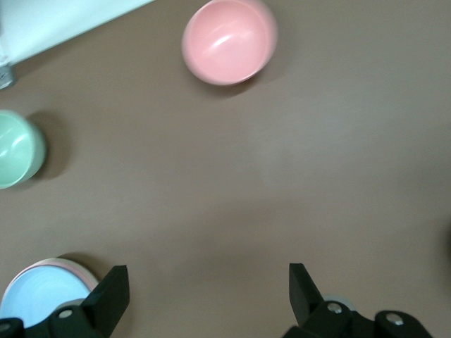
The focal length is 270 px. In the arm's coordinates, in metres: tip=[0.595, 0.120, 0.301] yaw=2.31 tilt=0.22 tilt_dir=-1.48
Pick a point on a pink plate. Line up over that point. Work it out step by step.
Pink plate: at (230, 34)
Going straight down, the gripper lands at: (250, 208)
Offset right in the image ≈ -0.028 m
Offset up in the image ≈ 0.290 m
Image right, in the arm's axes = (cos(yaw), sin(yaw)) = (cos(2.31), sin(2.31)) = (-0.674, 0.739)
Image up, in the arm's axes = (-sin(yaw), cos(yaw)) = (-0.739, -0.674)
Move = offset right × image right + offset up × image up = -0.028 × (-0.674, 0.739) + 0.290 × (-0.739, -0.674) = (-0.195, -0.216) m
Target = tip + move = (0.595, 0.120) + (-0.195, -0.216) = (0.400, -0.096) m
Length of the move = √((-0.195)² + (-0.216)²) = 0.291 m
Lined up before moving (within 0.02 m)? 0.291 ≥ 0.02, so no
